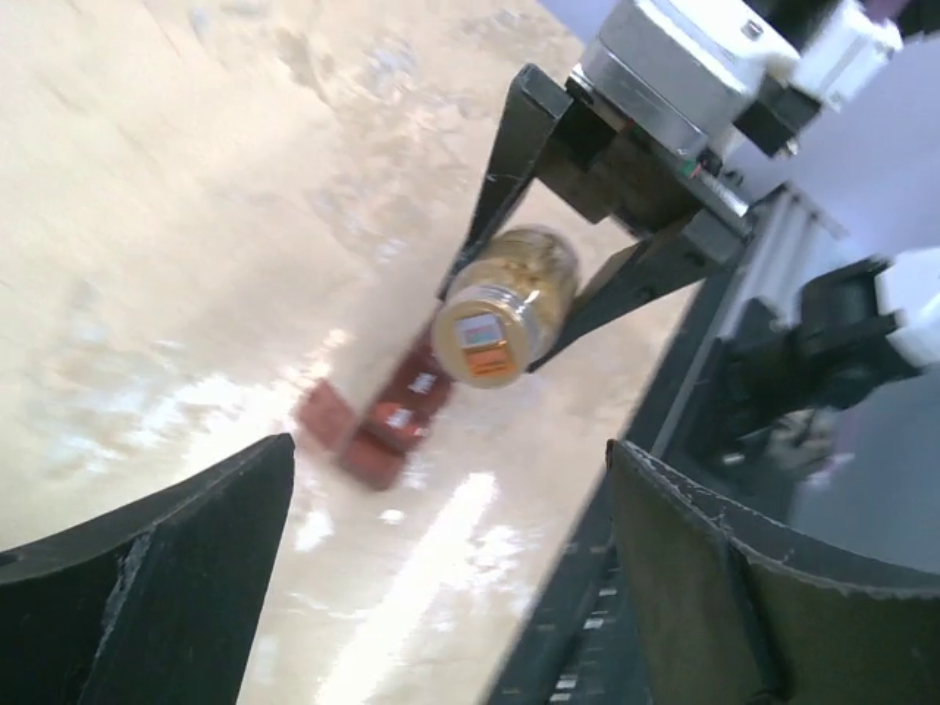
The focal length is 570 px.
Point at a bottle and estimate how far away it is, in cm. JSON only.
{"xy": [501, 316], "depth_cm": 21.4}
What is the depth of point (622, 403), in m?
0.459
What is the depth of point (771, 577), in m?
0.068
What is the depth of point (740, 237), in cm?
19.9
